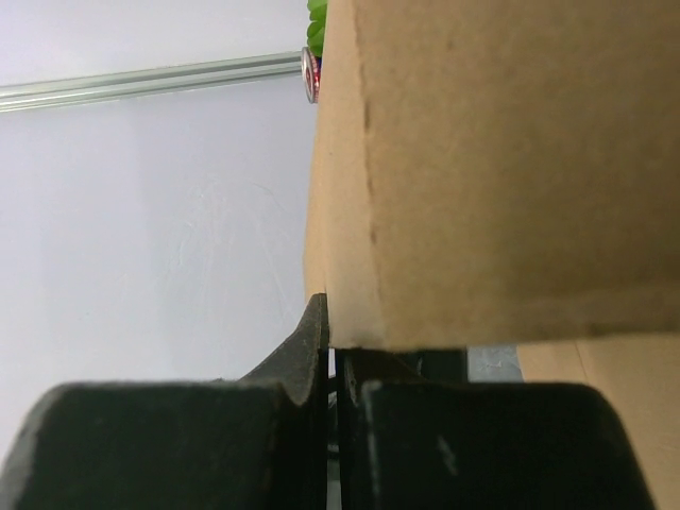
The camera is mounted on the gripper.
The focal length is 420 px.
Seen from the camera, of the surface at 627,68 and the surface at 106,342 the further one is the surface at 106,342.
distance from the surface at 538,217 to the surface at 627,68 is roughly 25 mm
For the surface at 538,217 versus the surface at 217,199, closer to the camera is the surface at 538,217.
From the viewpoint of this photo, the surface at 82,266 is 660 mm away.
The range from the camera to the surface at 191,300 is 673 mm.
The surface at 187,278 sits 677 mm from the camera.
